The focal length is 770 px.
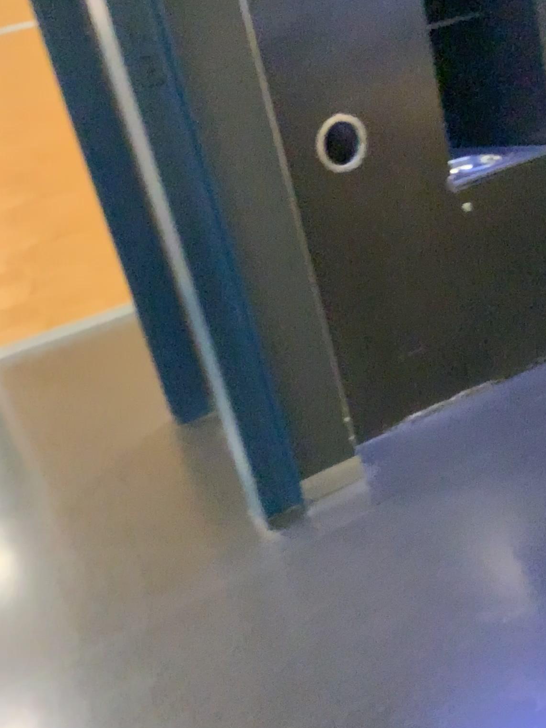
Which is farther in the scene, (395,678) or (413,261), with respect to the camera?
(413,261)

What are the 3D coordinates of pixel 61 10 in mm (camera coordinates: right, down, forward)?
(-815, -1361, 2944)

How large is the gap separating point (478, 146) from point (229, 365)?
156 centimetres

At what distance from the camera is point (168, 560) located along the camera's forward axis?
2.57 meters

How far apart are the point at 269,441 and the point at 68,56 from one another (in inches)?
69.2

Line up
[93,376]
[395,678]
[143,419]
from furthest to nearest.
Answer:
[93,376], [143,419], [395,678]

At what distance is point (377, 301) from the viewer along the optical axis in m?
2.85

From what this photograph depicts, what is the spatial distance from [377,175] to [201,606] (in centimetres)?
156

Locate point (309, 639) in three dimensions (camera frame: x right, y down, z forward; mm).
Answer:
(96, 724, 2052)

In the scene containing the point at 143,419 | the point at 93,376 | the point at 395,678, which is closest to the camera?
the point at 395,678

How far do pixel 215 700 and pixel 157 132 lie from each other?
1521 millimetres

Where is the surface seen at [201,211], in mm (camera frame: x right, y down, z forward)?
(-214, -455, 2292)

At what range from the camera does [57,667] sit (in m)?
2.21

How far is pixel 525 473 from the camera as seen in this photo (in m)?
2.48

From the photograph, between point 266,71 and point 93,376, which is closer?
point 266,71

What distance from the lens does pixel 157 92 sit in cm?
215

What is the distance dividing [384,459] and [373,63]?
1.39 meters

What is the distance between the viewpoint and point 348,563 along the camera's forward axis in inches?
90.6

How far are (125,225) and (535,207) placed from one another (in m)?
1.70

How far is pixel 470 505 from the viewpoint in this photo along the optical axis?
7.86 ft

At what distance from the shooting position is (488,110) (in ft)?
10.6

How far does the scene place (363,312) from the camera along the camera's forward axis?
284 centimetres
